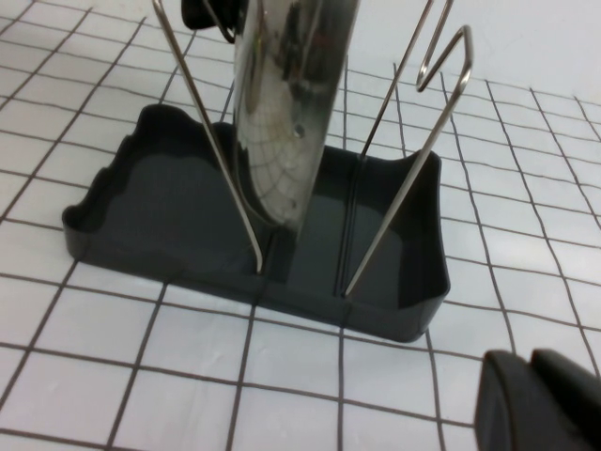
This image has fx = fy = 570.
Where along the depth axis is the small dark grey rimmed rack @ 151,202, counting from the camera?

about 360 millimeters

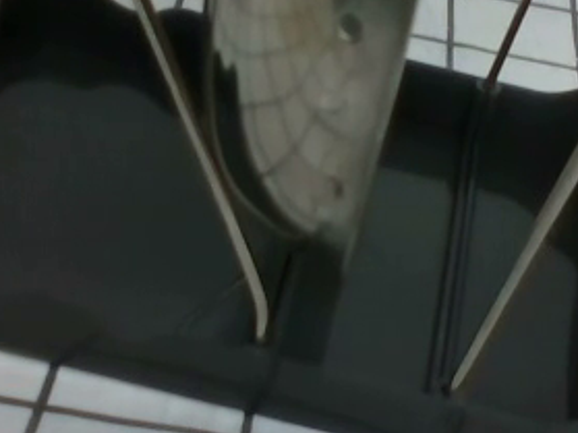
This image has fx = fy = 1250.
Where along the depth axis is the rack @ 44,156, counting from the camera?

about 377 millimeters

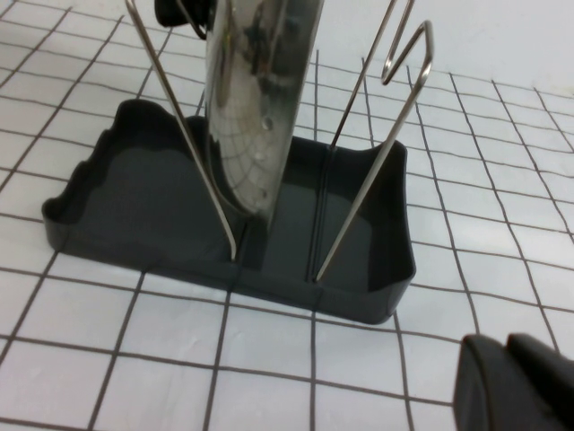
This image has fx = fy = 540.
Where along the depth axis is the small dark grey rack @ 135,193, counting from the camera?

about 359 millimeters

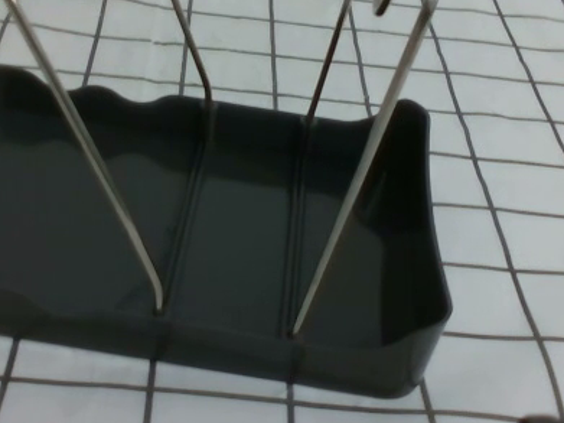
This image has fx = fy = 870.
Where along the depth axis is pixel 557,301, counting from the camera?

about 382 millimeters

